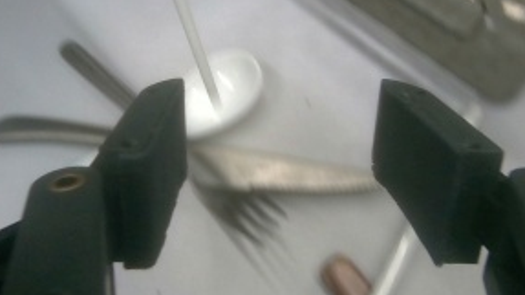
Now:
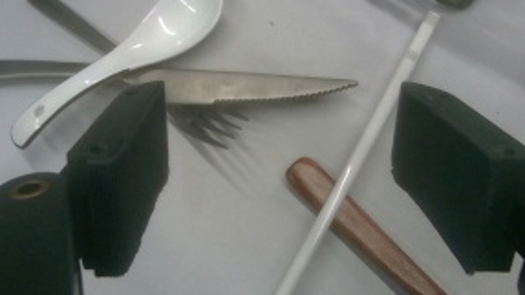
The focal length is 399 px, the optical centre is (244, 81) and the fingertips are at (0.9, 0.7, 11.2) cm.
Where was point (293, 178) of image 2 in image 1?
[328, 277]
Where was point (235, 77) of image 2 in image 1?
[270, 161]
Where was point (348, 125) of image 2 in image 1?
[386, 223]
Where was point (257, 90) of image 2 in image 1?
[292, 177]
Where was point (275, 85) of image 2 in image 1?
[311, 172]
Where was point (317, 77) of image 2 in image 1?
[355, 168]
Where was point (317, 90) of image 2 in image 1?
[355, 182]
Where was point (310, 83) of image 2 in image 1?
[347, 173]
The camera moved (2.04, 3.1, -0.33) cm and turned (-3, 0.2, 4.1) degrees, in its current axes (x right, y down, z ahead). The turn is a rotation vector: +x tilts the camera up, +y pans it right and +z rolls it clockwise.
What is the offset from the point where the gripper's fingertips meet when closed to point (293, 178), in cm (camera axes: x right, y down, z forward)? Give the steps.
Match in image 1: (328, 277)
Lens distortion: small
Corrected for the turn = (328, 277) rotated by (3, -0.2, -4.1) degrees = (337, 245)
Disparity in y = 245 - 178 = 67 px
Pixels from centre = 245 - 81 = 164 px
Depth = (focal length * move down - pixels from centre * move ahead) / disparity = (399 * 3.1 - 164 * (-0.33)) / 67 = (1236.9 - (-54.12)) / 67 = 1291.02 / 67 = 19.3 cm
Right of the camera = (x - centre x) * depth / focal length = (293 - 244) * 19.3 / 399 = 2.4 cm
Down from the camera = (y - centre y) * depth / focal length = (178 - 81) * 19.3 / 399 = 4.7 cm
Offset = (right, down, depth) - fingertips = (2.4, 4.7, 19.3) - (0.9, 0.7, 11.2) = (1.5, 4.0, 8.1) cm
Would the fingertips close on that exact spot? no
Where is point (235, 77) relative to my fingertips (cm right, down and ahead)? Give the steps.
Match in image 1: (270, 161)
Lens distortion: small
Corrected for the turn = (270, 161) rotated by (3, -0.2, -4.1) degrees = (273, 137)
Disparity in y = 137 - 77 = 60 px
Pixels from centre = 137 - 81 = 56 px
Depth = (focal length * move down - pixels from centre * move ahead) / disparity = (399 * 3.1 - 56 * (-0.33)) / 60 = (1236.9 - (-18.48)) / 60 = 1255.38 / 60 = 20.9 cm
Right of the camera = (x - centre x) * depth / focal length = (235 - 244) * 20.9 / 399 = -0.5 cm
Down from the camera = (y - centre y) * depth / focal length = (77 - 81) * 20.9 / 399 = -0.2 cm
Offset = (right, down, depth) - fingertips = (-0.5, -0.2, 20.9) - (0.9, 0.7, 11.2) = (-1.4, -0.9, 9.7) cm
Would the fingertips close on that exact spot? no
